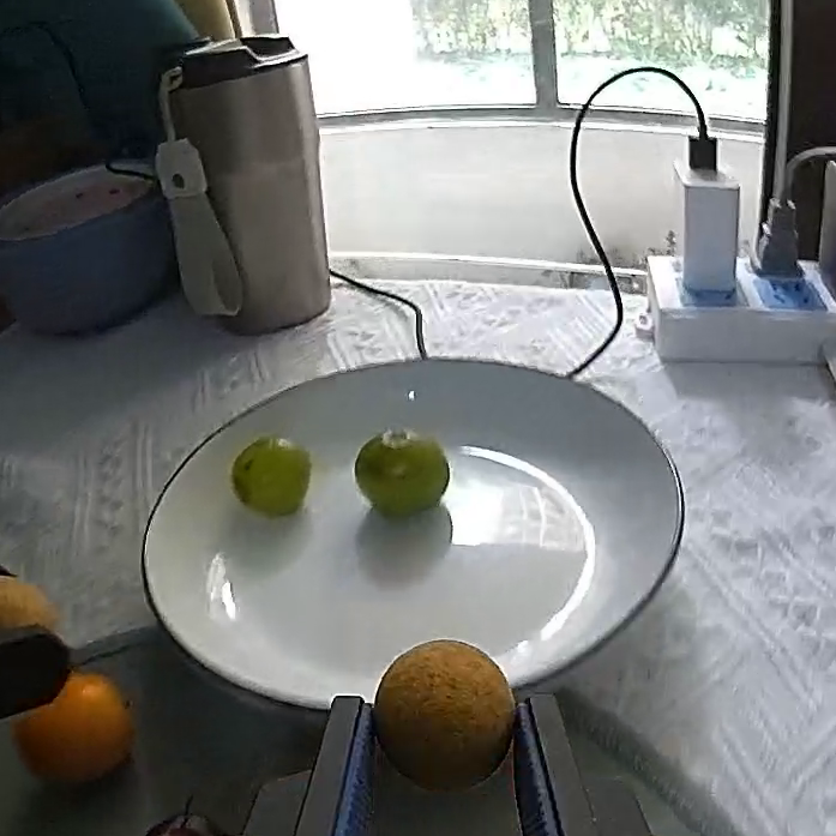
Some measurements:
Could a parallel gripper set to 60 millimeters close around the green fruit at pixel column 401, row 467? yes
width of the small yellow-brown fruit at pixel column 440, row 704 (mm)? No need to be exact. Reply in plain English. A grasp on the small yellow-brown fruit at pixel column 440, row 704 requires a jaw opening of about 22 millimeters.
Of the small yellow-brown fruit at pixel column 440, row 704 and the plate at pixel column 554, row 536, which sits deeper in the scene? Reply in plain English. Between the small yellow-brown fruit at pixel column 440, row 704 and the plate at pixel column 554, row 536, the one lying at greater depth is the plate.
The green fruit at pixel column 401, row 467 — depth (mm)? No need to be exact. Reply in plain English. The camera depth at the green fruit at pixel column 401, row 467 is 253 millimeters.
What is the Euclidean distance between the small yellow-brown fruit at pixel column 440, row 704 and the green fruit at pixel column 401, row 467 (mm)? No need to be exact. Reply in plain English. Straight-line distance, the small yellow-brown fruit at pixel column 440, row 704 to the green fruit at pixel column 401, row 467: 147 millimeters.
